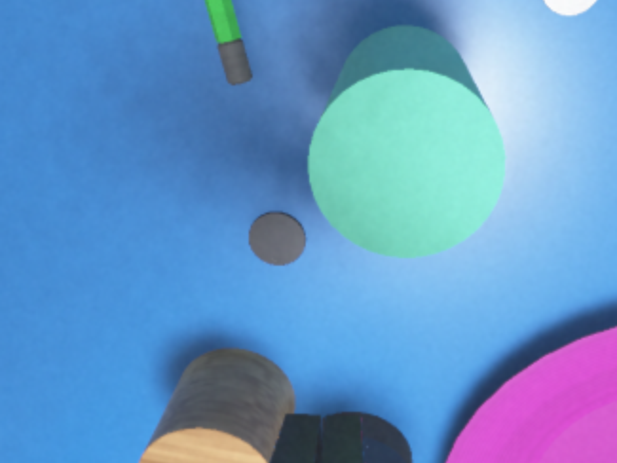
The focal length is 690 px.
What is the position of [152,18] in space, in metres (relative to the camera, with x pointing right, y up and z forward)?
(-0.050, 0.069, 0.231)

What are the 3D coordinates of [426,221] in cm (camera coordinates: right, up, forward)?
(2.8, 0.2, 16.0)

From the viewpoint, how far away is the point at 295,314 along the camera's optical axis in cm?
26.8

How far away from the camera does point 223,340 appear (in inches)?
10.87

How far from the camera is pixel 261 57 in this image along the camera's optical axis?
0.231 meters

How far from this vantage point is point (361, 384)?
27.7cm

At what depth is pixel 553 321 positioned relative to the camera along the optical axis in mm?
256

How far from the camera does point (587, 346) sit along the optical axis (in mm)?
242

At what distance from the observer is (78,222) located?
10.37 inches

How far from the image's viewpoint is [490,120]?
14.9 centimetres

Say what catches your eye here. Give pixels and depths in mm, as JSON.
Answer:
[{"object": "cylinder", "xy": [407, 147], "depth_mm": 153}, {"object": "coin", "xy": [278, 238], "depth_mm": 254}]
